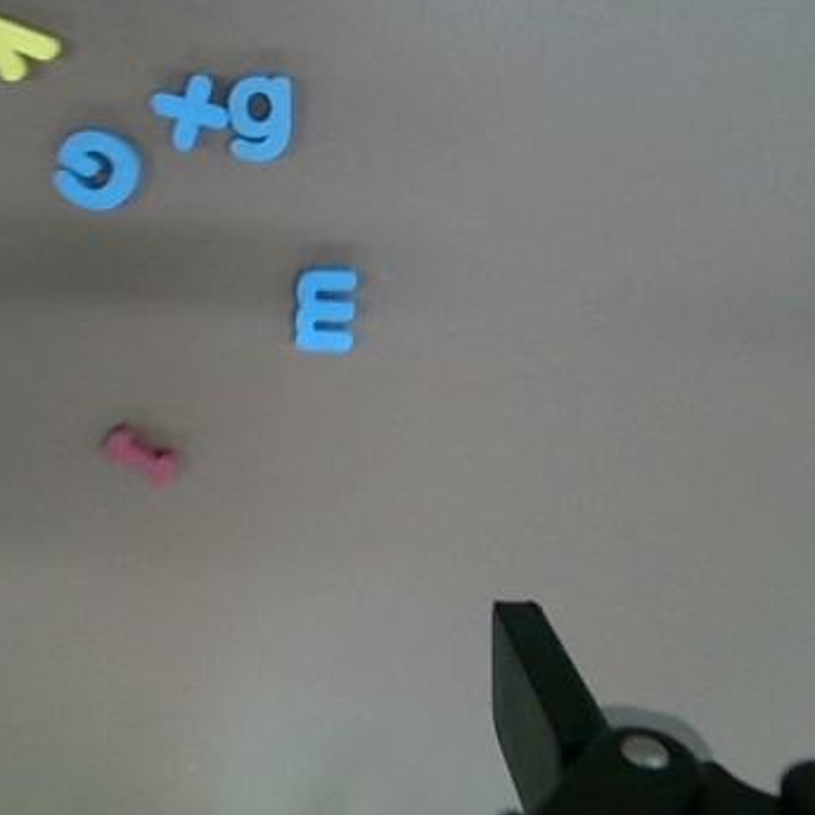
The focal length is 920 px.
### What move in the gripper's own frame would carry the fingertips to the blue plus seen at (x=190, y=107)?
2.2 cm to the left, 10.6 cm up, 19.9 cm forward.

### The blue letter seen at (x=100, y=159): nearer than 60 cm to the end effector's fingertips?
Yes.

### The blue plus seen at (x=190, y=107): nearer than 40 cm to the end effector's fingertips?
Yes.

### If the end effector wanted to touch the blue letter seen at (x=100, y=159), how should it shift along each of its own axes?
5.9 cm to the left, 8.7 cm up, 21.0 cm forward.

